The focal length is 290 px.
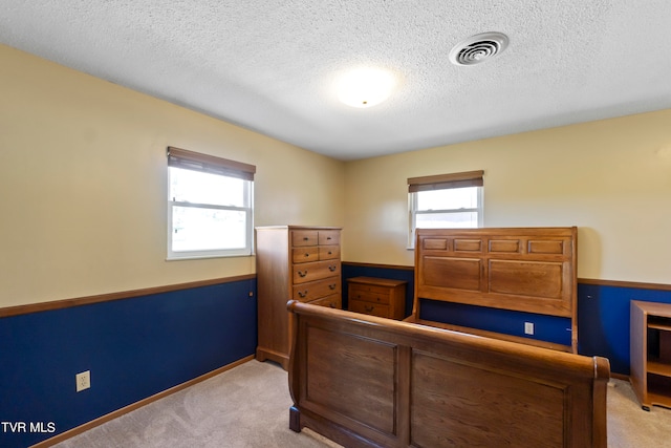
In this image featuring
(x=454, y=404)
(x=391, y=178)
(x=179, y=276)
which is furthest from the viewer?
(x=391, y=178)

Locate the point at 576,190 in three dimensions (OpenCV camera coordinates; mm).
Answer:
(2443, -341, 2959)

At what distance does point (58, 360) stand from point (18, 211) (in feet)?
3.27

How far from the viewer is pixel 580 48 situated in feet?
5.69

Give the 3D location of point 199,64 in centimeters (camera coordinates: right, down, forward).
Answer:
(-90, -106, 193)

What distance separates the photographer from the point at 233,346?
2.99 metres

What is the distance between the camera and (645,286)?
8.66 ft

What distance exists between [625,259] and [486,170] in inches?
59.7

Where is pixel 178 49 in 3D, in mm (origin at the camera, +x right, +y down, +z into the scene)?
(-955, -1060, 1775)

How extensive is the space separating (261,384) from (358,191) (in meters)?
2.86

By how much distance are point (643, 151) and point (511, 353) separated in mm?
2790

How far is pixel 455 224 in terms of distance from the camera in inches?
144

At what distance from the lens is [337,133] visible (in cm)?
331

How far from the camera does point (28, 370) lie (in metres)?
1.82

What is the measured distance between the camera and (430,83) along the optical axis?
216cm

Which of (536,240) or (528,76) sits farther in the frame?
(536,240)

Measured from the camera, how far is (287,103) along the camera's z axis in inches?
98.9

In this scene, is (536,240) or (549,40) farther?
(536,240)

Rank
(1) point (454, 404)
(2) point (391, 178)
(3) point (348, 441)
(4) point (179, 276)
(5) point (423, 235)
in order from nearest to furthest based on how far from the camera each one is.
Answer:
(1) point (454, 404)
(3) point (348, 441)
(4) point (179, 276)
(5) point (423, 235)
(2) point (391, 178)

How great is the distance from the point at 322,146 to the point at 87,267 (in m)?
2.71

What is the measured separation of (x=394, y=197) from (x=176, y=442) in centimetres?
339

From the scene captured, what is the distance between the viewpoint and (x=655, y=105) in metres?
2.53

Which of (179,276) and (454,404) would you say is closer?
(454,404)
